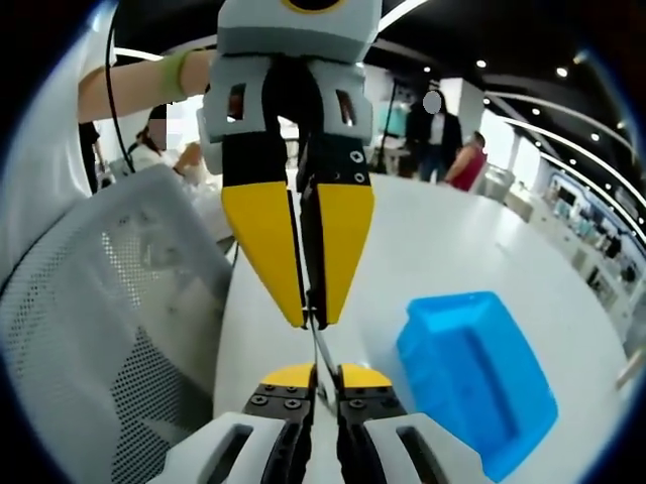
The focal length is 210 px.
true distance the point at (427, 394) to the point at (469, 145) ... 184 centimeters
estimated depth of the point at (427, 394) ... 12 centimeters
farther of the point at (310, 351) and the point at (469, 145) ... the point at (469, 145)
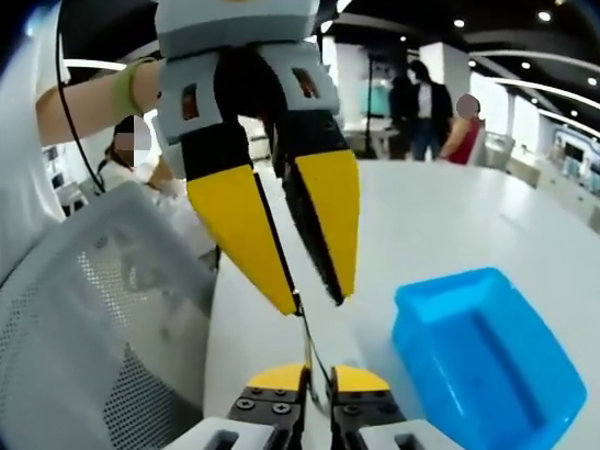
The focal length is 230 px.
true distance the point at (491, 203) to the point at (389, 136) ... 203 centimeters
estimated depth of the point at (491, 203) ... 44 centimeters
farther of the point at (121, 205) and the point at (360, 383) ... the point at (121, 205)
